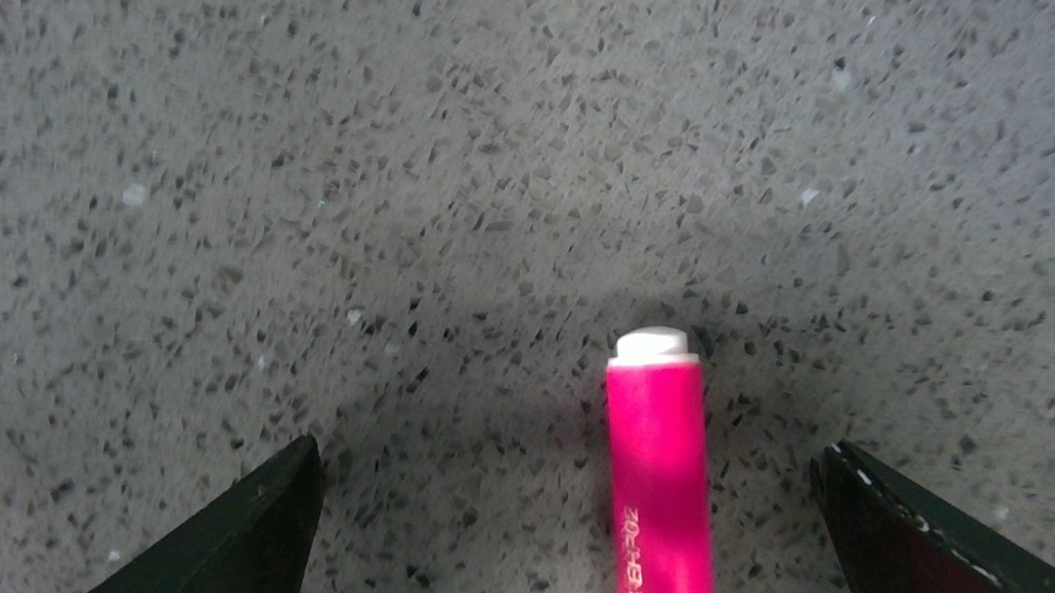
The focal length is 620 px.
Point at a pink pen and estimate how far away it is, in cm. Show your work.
Pixel: (662, 494)
Endpoints: (611, 489), (706, 484)
Apparent size = sqrt((706 - 611)^2 + (489 - 484)^2) = 95 px
Actual size ≈ 1.4 cm
Depth = focal length * actual size / apparent size = 620 * 1.4 / 95 = 9.1 cm
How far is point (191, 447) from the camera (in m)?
0.104
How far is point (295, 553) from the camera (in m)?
0.089
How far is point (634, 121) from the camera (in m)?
0.109
